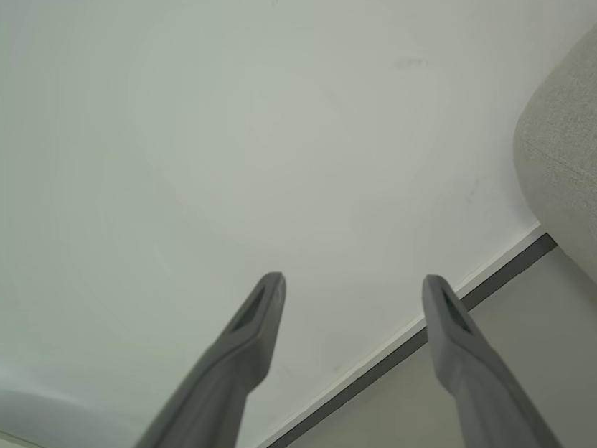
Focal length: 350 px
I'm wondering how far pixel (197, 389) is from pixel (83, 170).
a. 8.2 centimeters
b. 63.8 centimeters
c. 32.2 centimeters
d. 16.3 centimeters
b
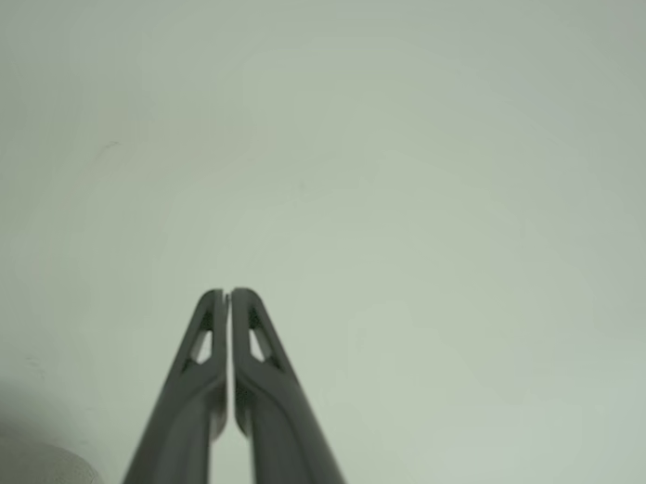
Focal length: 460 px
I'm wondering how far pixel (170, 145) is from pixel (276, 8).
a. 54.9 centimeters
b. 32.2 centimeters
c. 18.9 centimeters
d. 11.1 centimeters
c
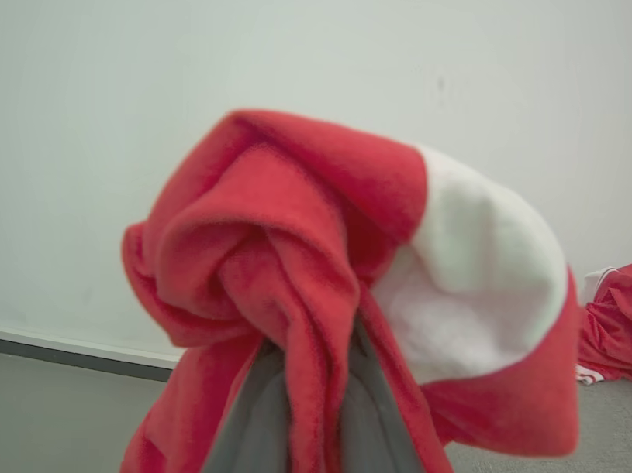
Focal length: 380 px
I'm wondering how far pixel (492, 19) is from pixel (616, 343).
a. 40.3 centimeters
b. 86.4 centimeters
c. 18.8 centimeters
a
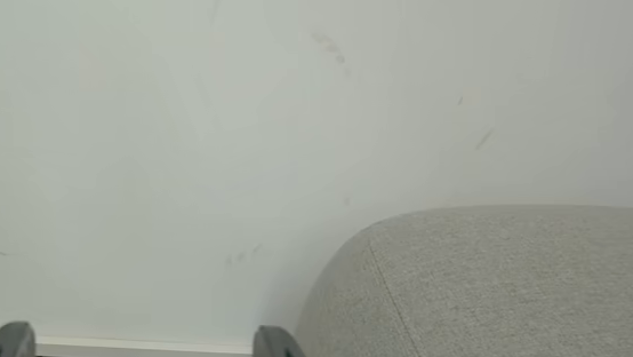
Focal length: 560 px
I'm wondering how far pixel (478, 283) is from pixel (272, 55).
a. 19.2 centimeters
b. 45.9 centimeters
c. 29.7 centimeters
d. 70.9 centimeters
c
